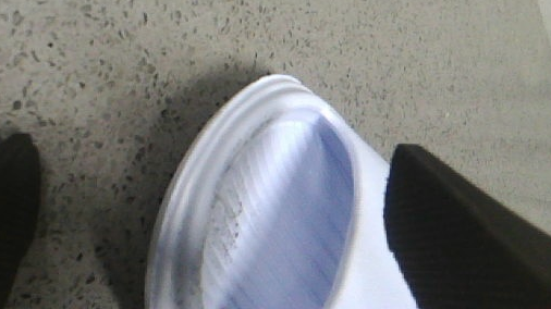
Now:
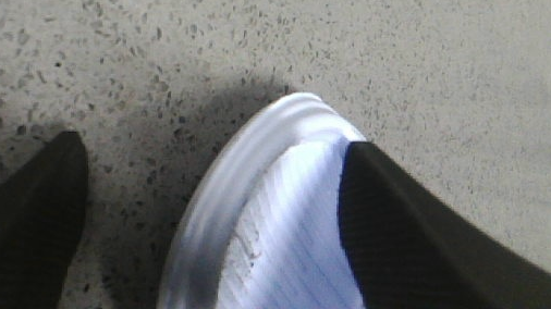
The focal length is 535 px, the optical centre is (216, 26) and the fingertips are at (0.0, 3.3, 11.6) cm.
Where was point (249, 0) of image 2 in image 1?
out of view
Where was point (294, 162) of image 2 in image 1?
[275, 139]
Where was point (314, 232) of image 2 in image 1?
[295, 207]
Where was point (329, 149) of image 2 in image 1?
[309, 129]
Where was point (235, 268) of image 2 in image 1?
[220, 236]
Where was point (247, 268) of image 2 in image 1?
[232, 237]
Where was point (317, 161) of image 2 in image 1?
[297, 140]
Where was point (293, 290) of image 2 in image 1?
[276, 262]
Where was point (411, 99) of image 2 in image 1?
[389, 88]
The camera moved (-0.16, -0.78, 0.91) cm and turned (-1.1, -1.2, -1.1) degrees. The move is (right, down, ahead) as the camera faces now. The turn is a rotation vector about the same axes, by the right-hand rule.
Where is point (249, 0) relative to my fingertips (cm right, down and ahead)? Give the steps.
In image 1: out of view, so can't triangulate
Depth by eye ~ 17.6 cm
Right of the camera = (x - centre x) * depth / focal length = (249 - 216) * 17.6 / 535 = 1.1 cm
Down from the camera = (y - centre y) * depth / focal length = (0 - 26) * 17.6 / 535 = -0.9 cm
Offset = (right, down, depth) - fingertips = (1.1, -0.9, 17.6) - (0.0, 3.3, 11.6) = (1.1, -4.2, 6.0) cm
Would the fingertips close on that exact spot? no
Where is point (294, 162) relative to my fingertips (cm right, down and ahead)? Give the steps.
In image 1: (275, 139)
Lens distortion: small
Without the rotation = (275, 139) rotated by (1.1, 1.2, 1.1) degrees = (284, 130)
Disparity in y = 130 - 162 = -32 px
Pixels from centre = 130 - 26 = 104 px
Depth = (focal length * move down - pixels from centre * move ahead) / disparity = (535 * (-0.78) - 104 * 0.91) / (-32) = (-417.3 - 94.64) / (-32) = -511.94 / (-32) = 16.0 cm
Right of the camera = (x - centre x) * depth / focal length = (294 - 216) * 16.0 / 535 = 2.3 cm
Down from the camera = (y - centre y) * depth / focal length = (162 - 26) * 16.0 / 535 = 4.1 cm
Offset = (right, down, depth) - fingertips = (2.3, 4.1, 16.0) - (0.0, 3.3, 11.6) = (2.3, 0.8, 4.4) cm
Would the fingertips close on that exact spot? no
